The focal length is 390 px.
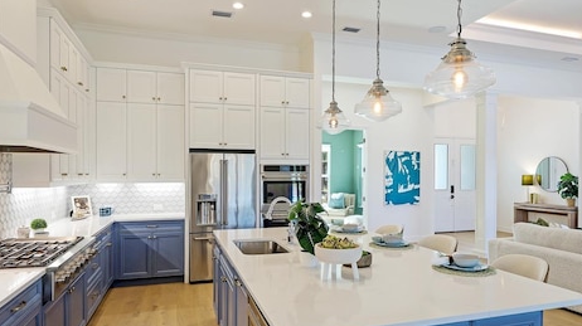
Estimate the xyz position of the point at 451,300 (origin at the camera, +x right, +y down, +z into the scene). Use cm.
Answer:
(70, 60, 165)

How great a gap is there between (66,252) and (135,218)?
86.0 inches

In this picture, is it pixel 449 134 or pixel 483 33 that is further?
pixel 449 134

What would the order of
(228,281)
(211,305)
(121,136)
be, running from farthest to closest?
(121,136)
(211,305)
(228,281)

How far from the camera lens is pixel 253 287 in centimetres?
186

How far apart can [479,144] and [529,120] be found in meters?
3.45

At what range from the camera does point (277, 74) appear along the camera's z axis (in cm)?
525

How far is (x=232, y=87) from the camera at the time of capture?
5125 millimetres

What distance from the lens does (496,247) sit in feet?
14.5

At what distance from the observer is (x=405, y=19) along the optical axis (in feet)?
15.4

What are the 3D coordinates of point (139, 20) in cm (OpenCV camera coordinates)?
(-185, -174, 499)

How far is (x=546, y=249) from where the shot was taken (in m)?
3.92

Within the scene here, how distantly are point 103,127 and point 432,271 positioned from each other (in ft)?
14.0

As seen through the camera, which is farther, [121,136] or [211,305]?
[121,136]

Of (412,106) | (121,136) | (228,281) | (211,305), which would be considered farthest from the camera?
(412,106)

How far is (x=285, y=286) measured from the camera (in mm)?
1873

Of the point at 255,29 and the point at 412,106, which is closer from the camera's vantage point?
the point at 255,29

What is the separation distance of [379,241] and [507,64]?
15.4 feet

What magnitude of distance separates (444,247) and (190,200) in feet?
10.0

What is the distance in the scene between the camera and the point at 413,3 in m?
4.25

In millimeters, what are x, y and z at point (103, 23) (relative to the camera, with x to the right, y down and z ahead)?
(-2336, -1745, 5116)

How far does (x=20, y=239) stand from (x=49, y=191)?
1.31 metres

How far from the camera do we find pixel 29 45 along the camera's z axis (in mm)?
2894
